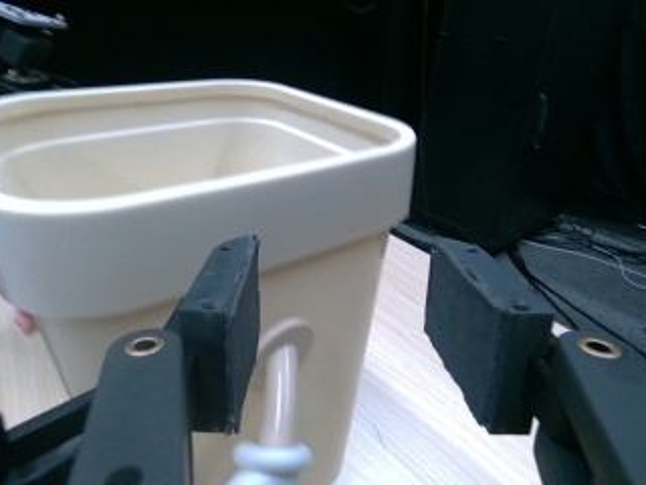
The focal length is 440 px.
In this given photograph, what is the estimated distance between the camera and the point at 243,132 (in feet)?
0.980

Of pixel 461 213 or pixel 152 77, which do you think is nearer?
pixel 152 77

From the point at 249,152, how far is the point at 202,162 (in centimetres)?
3.2

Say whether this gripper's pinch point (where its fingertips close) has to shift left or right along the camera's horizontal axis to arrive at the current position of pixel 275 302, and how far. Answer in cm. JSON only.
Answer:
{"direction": "left", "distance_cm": 2.3}

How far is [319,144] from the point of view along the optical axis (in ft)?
0.842

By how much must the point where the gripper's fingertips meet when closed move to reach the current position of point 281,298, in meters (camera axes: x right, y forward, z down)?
(-0.021, 0.060, 0.015)

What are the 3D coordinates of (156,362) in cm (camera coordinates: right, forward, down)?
(-2.4, 6.2, 1.7)

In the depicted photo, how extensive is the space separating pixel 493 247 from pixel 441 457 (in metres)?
1.655

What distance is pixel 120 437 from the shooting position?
5.0 cm

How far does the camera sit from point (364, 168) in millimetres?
164

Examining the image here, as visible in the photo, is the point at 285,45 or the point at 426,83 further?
the point at 426,83

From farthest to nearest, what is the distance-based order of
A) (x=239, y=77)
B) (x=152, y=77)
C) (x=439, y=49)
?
(x=439, y=49) > (x=239, y=77) > (x=152, y=77)

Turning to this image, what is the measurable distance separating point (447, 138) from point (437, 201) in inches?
11.25

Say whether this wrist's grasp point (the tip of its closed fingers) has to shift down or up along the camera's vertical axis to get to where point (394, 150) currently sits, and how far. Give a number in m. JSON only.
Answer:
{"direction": "up", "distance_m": 0.042}

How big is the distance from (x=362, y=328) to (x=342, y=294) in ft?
0.115

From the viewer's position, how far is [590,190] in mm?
2201

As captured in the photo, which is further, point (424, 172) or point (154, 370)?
point (424, 172)

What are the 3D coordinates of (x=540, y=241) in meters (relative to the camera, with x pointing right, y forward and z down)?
(1.047, 2.153, -0.005)

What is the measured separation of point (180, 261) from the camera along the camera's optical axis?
12.6 centimetres

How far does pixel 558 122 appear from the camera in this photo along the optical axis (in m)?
1.786

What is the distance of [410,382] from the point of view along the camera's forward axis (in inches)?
18.31

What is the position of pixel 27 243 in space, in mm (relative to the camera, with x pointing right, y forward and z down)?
(-84, 121, 0)

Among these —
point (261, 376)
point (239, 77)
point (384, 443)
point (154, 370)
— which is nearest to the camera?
point (154, 370)

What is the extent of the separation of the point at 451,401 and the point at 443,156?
61.41 inches

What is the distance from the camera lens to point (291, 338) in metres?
0.179

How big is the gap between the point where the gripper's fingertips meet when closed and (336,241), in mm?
59
